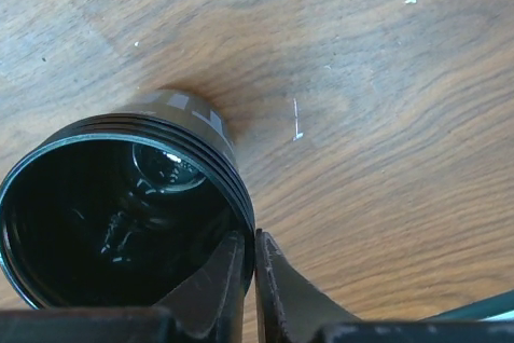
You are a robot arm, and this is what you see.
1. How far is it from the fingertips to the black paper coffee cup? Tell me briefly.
Measured at the fingertips, my distance to the black paper coffee cup is 8.0 cm.
